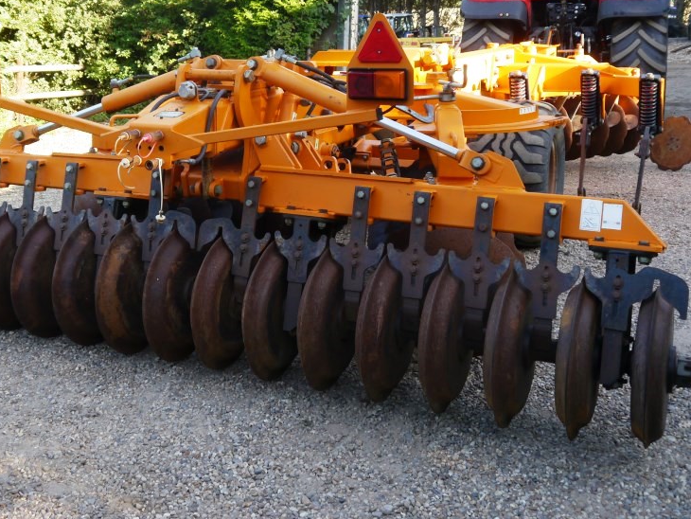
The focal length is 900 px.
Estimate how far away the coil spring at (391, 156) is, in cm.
475.0
